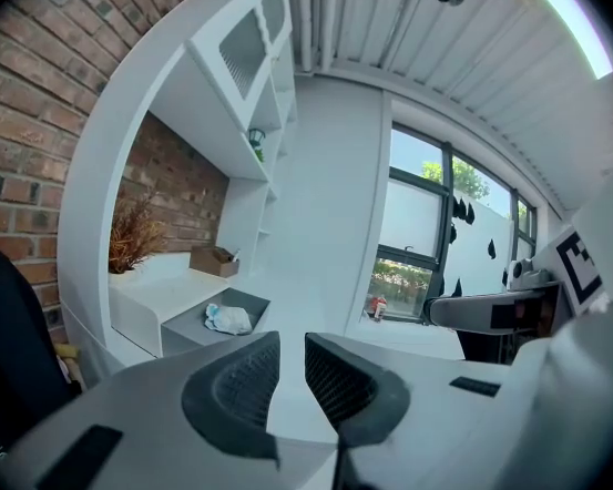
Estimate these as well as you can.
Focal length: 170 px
1. What's the range from the camera to pixel [404, 124]? Round it. Answer in a sentence.
It's about 1.6 m away.
2. Range to pixel [402, 272]? Round it. Answer in a sentence.
Its depth is about 1.6 m.
3. From this vantage point, how far off is pixel [286, 338]? Round it. Tell me briefly.
Close to 0.4 m.
4. Compute the norm of the vector from pixel [404, 124] to pixel [275, 238]. Round it. Tell me briefly.
Looks like 2.0 m.
